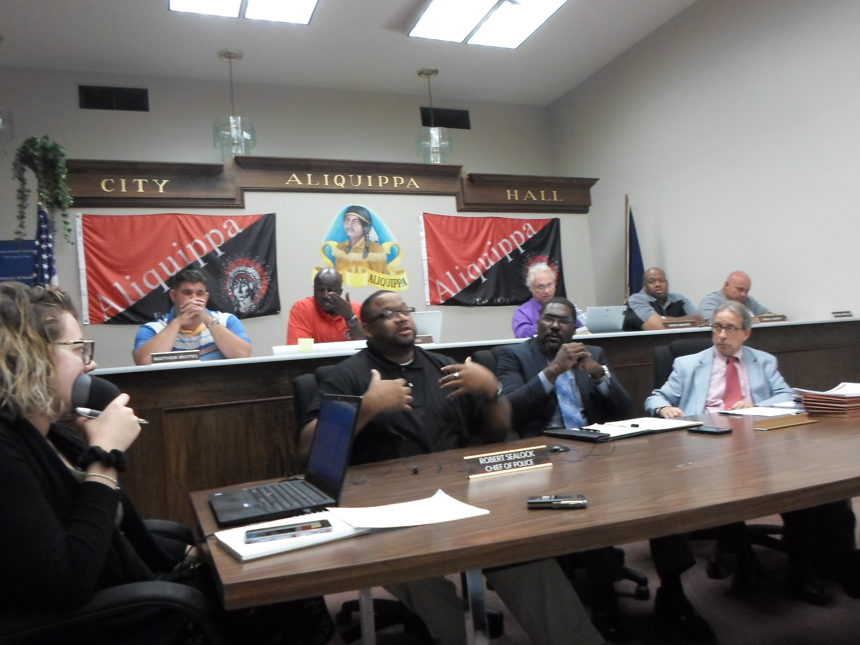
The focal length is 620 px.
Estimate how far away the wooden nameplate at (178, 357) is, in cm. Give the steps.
Endpoints: (151, 358), (200, 354)
Real size ≈ 21.7 cm
Apparent size = √((200 − 151)² + (358 − 354)²) = 49 px
Distance = focal length × real size ÷ apparent size = 620 × 21.7 ÷ 49 = 274.6 cm
